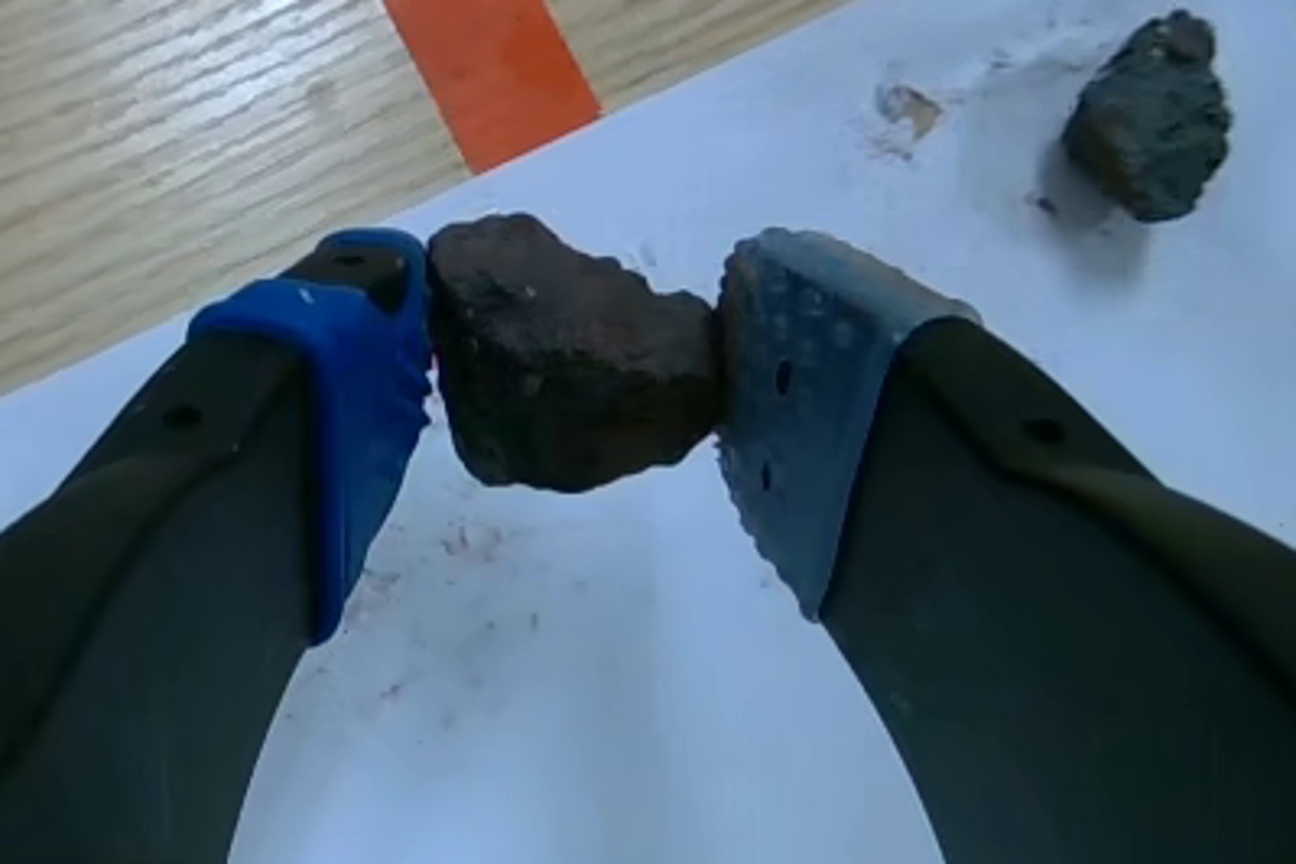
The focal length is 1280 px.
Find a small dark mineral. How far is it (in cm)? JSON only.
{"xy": [583, 378], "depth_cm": 13.1}
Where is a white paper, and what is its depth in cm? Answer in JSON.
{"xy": [583, 794], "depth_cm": 14.9}
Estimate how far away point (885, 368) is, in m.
0.11
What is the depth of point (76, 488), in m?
0.09
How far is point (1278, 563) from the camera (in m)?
0.08
